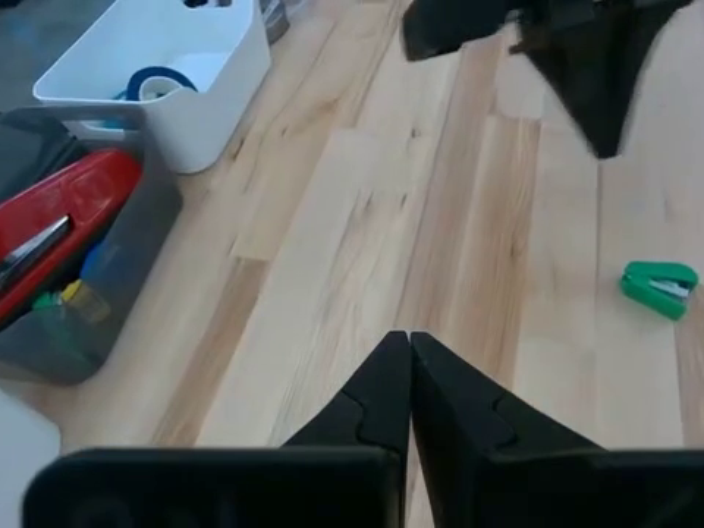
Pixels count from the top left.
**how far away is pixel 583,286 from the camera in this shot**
29.8 cm

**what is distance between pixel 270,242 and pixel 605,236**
23.8 cm

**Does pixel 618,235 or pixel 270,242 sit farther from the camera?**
pixel 270,242

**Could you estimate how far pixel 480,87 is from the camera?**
42.6 cm

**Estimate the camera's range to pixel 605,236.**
31.6 cm

